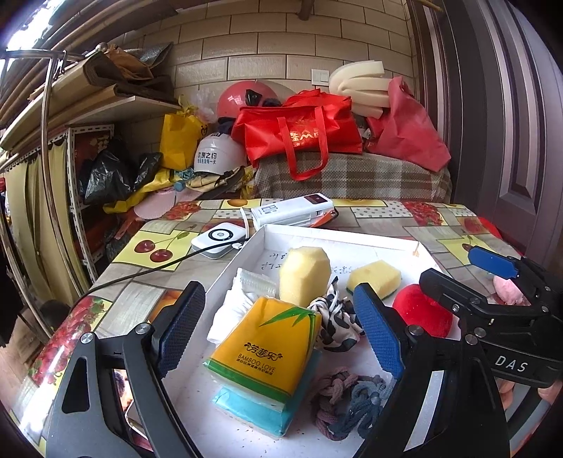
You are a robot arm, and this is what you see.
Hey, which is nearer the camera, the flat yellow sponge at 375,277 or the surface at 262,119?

The flat yellow sponge at 375,277, it seems.

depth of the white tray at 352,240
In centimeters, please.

About 30.2 centimeters.

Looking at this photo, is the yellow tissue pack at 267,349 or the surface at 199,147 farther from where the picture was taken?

Looks like the surface at 199,147.

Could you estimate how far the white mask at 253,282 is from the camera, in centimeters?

It's about 20.3 centimeters away.

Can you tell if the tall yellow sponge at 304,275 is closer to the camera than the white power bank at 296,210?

Yes.

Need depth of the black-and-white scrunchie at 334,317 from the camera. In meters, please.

Somewhere near 0.162 meters.

